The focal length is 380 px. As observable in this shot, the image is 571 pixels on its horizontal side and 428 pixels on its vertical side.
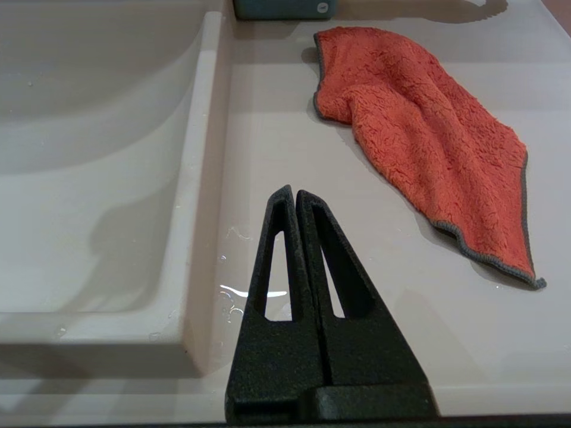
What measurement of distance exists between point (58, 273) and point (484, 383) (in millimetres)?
308

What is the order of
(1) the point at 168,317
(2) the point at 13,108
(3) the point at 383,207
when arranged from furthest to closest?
(2) the point at 13,108, (3) the point at 383,207, (1) the point at 168,317

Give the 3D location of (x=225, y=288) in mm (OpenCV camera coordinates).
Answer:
(-40, 49, 254)

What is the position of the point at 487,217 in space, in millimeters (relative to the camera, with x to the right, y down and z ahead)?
(138, 2, 265)

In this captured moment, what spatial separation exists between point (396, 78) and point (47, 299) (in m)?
0.338

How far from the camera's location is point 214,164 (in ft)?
0.923

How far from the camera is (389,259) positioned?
26.3 centimetres

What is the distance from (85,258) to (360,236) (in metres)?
0.218

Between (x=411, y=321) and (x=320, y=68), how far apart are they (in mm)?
244

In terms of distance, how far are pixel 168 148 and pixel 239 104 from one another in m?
0.077

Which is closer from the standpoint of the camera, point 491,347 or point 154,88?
point 491,347

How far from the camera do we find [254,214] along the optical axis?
0.934ft

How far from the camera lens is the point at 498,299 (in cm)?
24.6

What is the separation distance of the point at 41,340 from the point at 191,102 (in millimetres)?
181

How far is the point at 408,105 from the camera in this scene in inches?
12.79

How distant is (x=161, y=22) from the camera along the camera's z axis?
349 millimetres

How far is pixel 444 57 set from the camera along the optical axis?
387mm

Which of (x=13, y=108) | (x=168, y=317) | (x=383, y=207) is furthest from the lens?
(x=13, y=108)

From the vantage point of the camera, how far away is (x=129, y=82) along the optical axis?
386mm

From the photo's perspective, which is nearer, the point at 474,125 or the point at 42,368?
the point at 42,368

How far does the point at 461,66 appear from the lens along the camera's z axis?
14.93 inches

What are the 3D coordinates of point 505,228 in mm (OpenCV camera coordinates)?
(149, 10, 263)

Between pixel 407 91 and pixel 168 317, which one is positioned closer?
pixel 168 317
